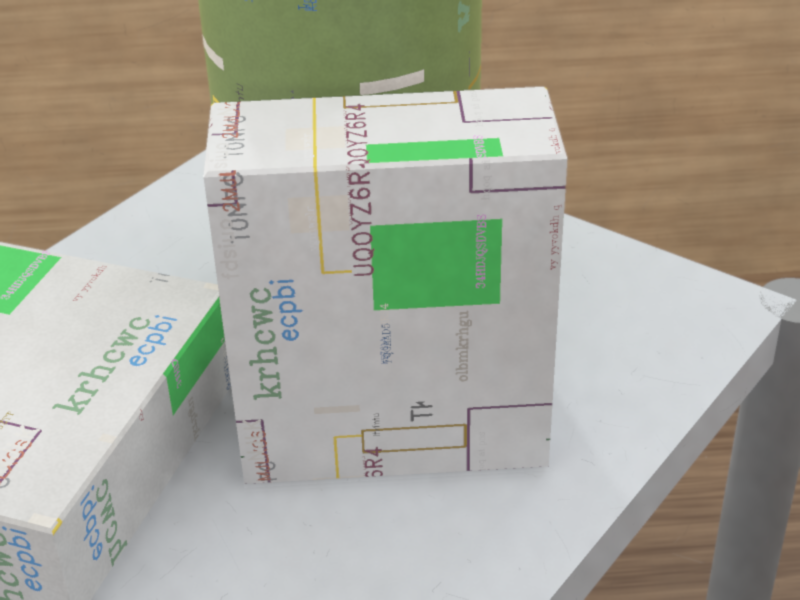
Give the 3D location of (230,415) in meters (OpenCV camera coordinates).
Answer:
(-0.041, 0.028, 0.329)

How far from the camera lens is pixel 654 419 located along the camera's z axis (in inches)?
12.78

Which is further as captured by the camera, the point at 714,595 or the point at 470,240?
the point at 714,595

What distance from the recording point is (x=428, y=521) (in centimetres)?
30.0

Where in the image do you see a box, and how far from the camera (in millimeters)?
[388, 280], 276 millimeters

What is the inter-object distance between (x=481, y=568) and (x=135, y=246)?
15.3cm

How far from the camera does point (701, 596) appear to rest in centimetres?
61.0

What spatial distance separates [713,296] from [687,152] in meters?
0.554

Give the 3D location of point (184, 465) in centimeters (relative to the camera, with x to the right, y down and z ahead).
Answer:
(-5.0, 3.9, 31.6)

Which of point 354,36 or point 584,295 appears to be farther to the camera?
point 584,295

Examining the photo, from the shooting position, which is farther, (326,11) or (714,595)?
(714,595)

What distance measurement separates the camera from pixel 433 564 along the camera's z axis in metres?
0.290

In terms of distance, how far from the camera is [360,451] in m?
0.305

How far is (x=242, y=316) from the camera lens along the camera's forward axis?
11.02 inches

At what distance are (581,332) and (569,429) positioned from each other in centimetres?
3.7

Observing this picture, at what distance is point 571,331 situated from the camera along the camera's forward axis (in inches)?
13.84

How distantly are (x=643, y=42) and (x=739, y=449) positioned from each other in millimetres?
502

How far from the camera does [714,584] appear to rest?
425 mm
